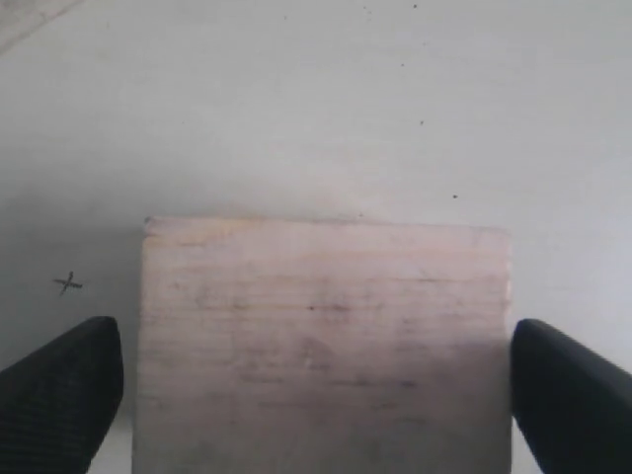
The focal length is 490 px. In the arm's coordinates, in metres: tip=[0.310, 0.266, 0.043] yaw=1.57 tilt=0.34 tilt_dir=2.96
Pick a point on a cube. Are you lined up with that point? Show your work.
Cube: pixel (326, 337)
Spot straight below the gripper: (320, 354)
Error right in the picture: about 0.000 m
Error up in the picture: about 0.009 m
Picture right, in the arm's axes = (cos(yaw), sin(yaw)) = (cos(1.57), sin(1.57)) = (0.001, 1.000)
Picture up, in the arm's axes = (-sin(yaw), cos(yaw)) = (-1.000, 0.001)
Move = error right * picture right + error up * picture up = 0.000 * (0.001, 1.000) + 0.009 * (-1.000, 0.001) = (-0.009, 0.000) m
Target = tip + move = (0.310, 0.266) + (-0.009, 0.000) = (0.301, 0.266) m
Distance to move = sqrt((-0.009)^2 + 0.000^2) = 0.009 m
Lined up (within 0.02 m)? 0.009 < 0.02, so yes
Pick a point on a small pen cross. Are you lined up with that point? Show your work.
Small pen cross: pixel (68, 284)
Spot straight below the gripper: (320, 354)
Error right in the picture: about -0.085 m
Error up in the picture: about 0.007 m
Picture right, in the arm's axes = (cos(yaw), sin(yaw)) = (cos(1.57), sin(1.57)) = (0.001, 1.000)
Picture up, in the arm's axes = (-sin(yaw), cos(yaw)) = (-1.000, 0.001)
Move = error right * picture right + error up * picture up = -0.085 * (0.001, 1.000) + 0.007 * (-1.000, 0.001) = (-0.007, -0.085) m
Target = tip + move = (0.310, 0.266) + (-0.007, -0.085) = (0.303, 0.181) m
Distance to move = sqrt((-0.007)^2 + (-0.085)^2) = 0.085 m
Lined up (within 0.02 m)? 0.085 >= 0.02, so no
